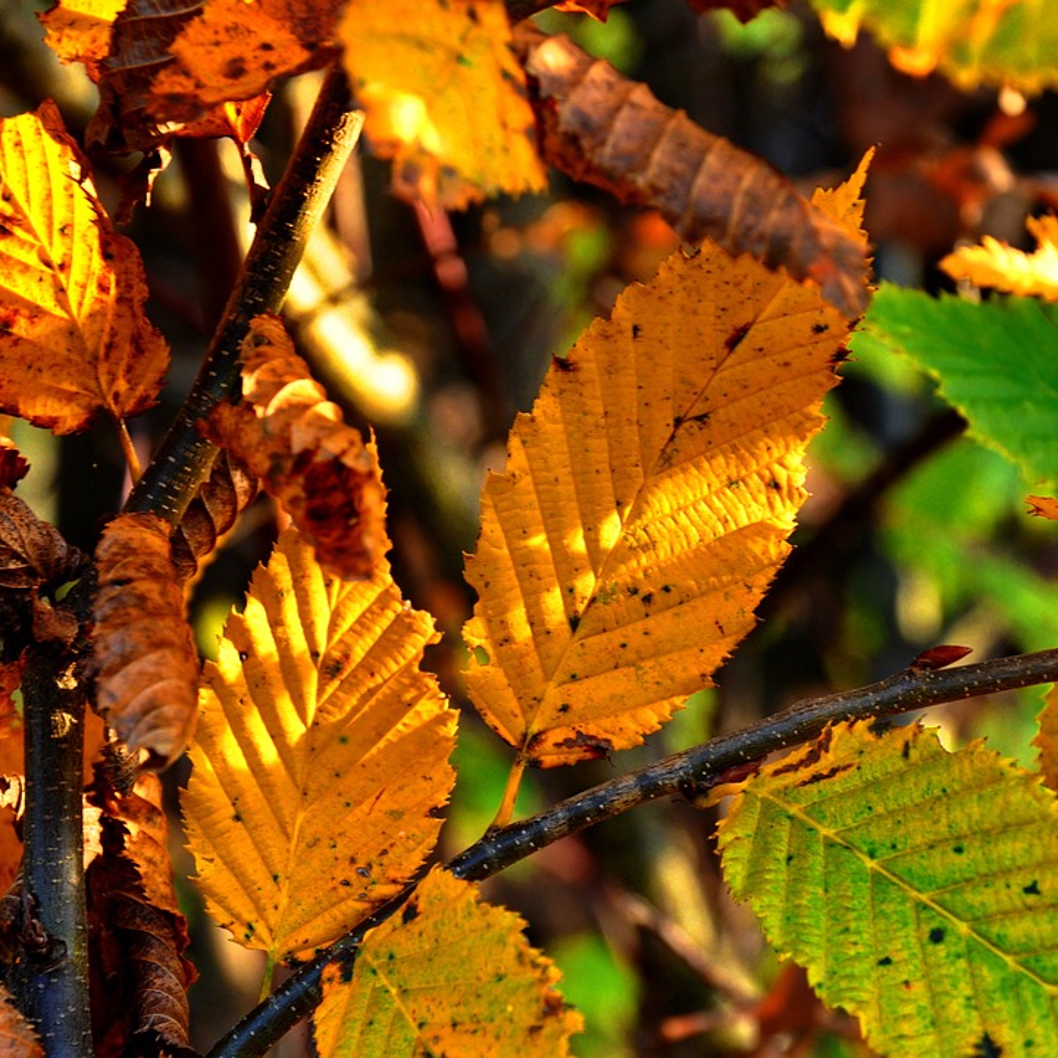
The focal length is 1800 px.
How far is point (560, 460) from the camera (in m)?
0.251
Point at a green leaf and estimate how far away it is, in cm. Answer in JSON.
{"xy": [926, 895], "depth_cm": 23.6}
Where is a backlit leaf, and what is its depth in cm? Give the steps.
Position in the image: (645, 504)
Opposite edges: (522, 754), (763, 268)
Apparent span = sqrt((763 - 522)^2 + (754 - 268)^2) = 542 px
Actual span: about 7.6 cm
Depth = focal length * actual span / apparent span = 1800 * 7.6 / 542 = 25.2 cm
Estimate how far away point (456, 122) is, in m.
0.185
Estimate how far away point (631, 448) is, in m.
0.251
